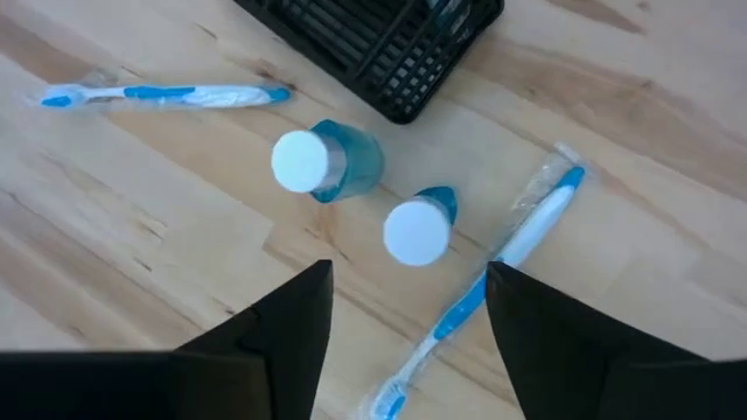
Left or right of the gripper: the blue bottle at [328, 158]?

left

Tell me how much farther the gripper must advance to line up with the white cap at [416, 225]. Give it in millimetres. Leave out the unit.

21

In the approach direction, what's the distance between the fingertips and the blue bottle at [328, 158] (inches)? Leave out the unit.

1.4

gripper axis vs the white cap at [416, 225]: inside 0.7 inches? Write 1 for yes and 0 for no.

1

